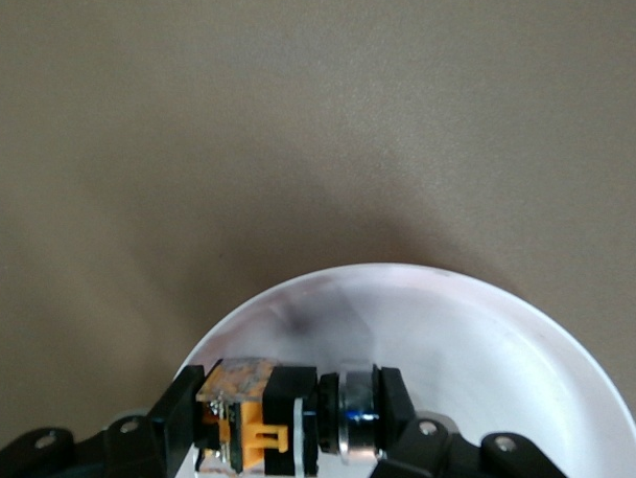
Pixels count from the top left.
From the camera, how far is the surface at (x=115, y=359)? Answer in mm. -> 178 mm.
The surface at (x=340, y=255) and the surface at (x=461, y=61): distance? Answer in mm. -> 86 mm.
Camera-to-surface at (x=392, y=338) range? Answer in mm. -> 156 mm.
